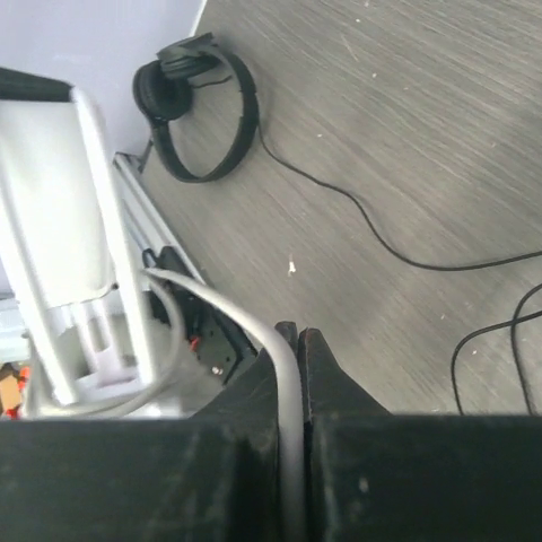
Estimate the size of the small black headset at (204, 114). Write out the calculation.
True span: about 14.9 cm
Edge pixels: (175, 44), (229, 173)
Apparent span = sqrt((229 - 175)^2 + (173 - 44)^2) = 140 px
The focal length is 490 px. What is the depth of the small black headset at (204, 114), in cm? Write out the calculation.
Distance = focal length * true span / apparent span = 490 * 14.9 / 140 = 52.1 cm
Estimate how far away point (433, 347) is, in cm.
37.3
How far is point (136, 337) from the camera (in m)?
0.16
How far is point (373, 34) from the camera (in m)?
0.41
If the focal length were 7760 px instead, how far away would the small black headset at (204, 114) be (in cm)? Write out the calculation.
Distance = focal length * true span / apparent span = 7760 * 14.9 / 140 = 825.9 cm
